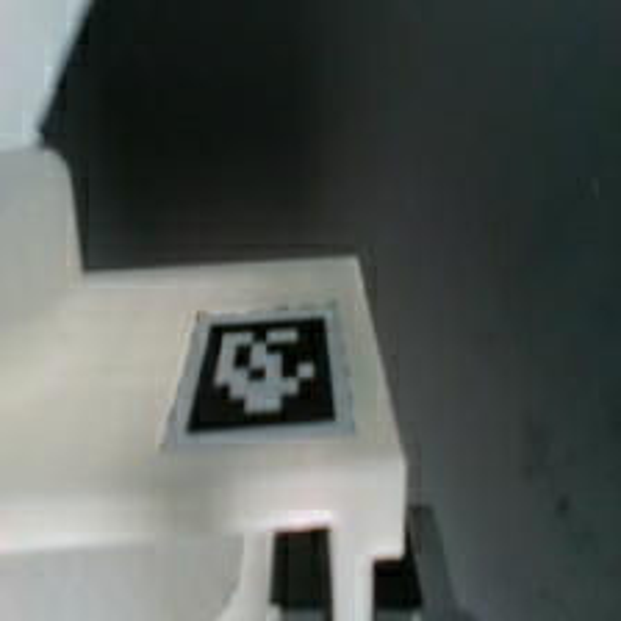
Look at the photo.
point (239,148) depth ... 126 mm.
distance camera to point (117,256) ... 135 mm.
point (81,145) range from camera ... 125 mm.
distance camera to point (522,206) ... 135 mm.
